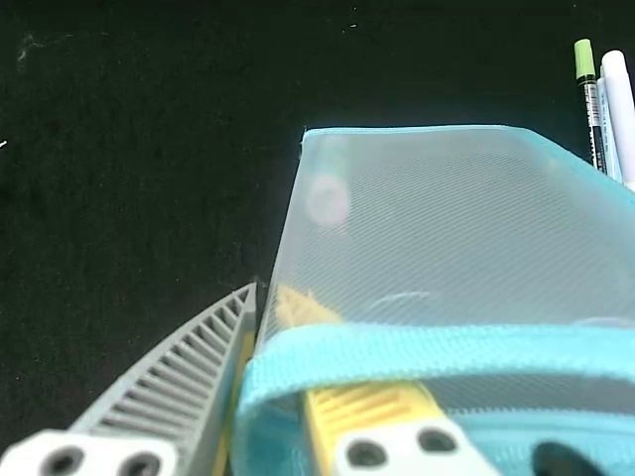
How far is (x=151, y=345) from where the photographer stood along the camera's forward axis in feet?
1.153

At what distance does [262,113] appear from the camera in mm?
403

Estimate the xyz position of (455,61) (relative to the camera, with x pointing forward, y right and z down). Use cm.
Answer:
(40.1, 13.2, -15.1)

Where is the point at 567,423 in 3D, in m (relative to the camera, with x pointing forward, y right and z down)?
(0.089, 0.051, 0.038)

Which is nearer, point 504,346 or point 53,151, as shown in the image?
point 504,346

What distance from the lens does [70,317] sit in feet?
1.190

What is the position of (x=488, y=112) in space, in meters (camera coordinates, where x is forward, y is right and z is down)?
(0.387, 0.155, -0.102)

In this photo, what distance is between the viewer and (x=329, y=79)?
407 millimetres

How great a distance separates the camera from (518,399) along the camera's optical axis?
0.086 m

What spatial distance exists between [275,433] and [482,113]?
36.8cm

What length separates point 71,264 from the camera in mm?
375

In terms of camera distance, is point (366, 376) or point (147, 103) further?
point (147, 103)

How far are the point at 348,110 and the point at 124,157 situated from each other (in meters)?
0.202

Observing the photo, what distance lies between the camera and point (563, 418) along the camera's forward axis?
89mm

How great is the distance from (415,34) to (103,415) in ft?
1.383

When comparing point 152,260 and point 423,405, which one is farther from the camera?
point 152,260

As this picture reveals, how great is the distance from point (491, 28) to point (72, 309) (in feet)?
1.419

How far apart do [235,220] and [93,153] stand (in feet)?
0.479

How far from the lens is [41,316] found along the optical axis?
14.37 inches

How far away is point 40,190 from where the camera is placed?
15.62 inches

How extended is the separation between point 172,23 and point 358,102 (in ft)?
0.651
